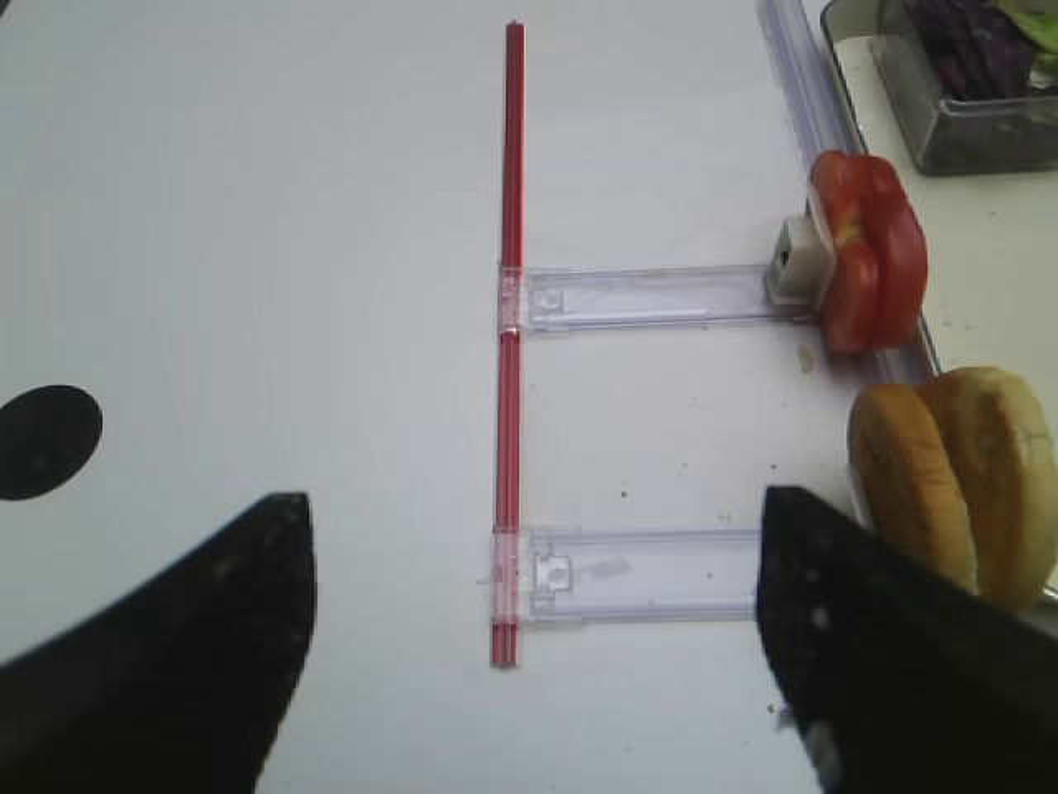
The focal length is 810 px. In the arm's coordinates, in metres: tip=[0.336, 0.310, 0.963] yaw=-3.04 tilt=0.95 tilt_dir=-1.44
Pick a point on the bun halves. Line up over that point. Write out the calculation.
Bun halves: pixel (951, 480)
Going straight down, the gripper lands at: (549, 750)
Gap right in the image ≈ 0.123 m
Gap up in the image ≈ 0.060 m
Image right, in the arm's axes = (cos(yaw), sin(yaw)) = (cos(-3.04), sin(-3.04)) = (-0.995, -0.101)
Image up, in the arm's axes = (-sin(yaw), cos(yaw)) = (0.101, -0.995)
Move = gap right · image right + gap up · image up = 0.123 · (-0.995, -0.101) + 0.060 · (0.101, -0.995) = (-0.116, -0.072) m
New position = tip + move = (0.336, 0.310) + (-0.116, -0.072) = (0.220, 0.238) m
Length of the move = √((-0.116)² + (-0.072)²) = 0.137 m
Lined up already (within 0.02 m)? 0.137 ≥ 0.02, so no
